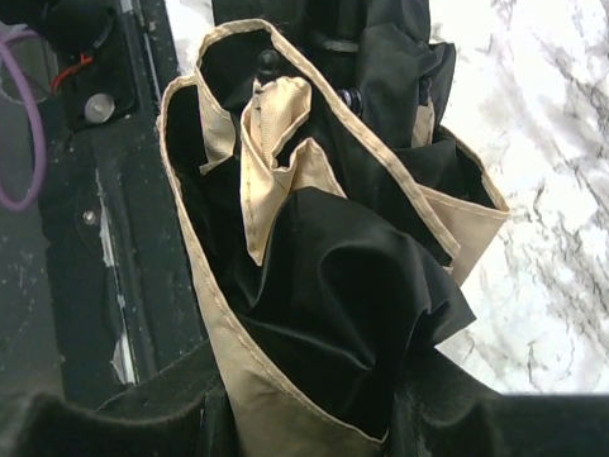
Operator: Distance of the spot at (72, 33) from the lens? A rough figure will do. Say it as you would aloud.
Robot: Forty-six centimetres
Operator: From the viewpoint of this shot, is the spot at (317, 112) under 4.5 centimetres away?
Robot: No
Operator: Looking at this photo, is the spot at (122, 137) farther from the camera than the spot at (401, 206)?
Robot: Yes
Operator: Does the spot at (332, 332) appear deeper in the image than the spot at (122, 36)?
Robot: No
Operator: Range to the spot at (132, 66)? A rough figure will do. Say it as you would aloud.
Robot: Forty-seven centimetres
